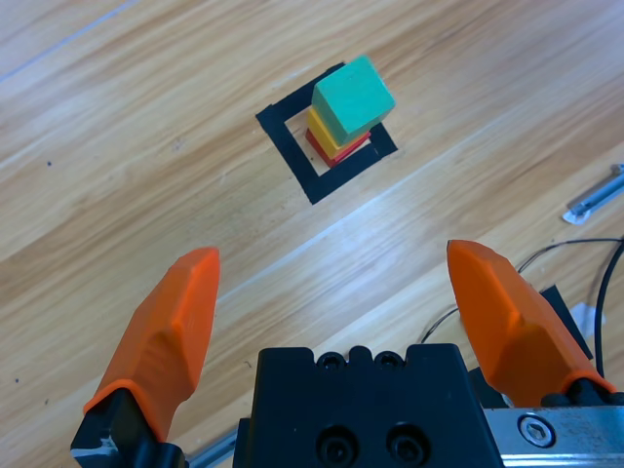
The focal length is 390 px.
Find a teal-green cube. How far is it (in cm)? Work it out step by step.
Position in the image: (352, 99)
Edge pixels: (321, 119), (383, 81)
Apparent size = √((383 − 321)² + (119 − 81)²) = 73 px
Physical size ≈ 5.0 cm
Distance from the camera = focal length × physical size / apparent size = 390 × 5.0 / 73 = 26.7 cm
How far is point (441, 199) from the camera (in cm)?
38.4
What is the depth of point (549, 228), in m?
0.391
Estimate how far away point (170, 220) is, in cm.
36.6
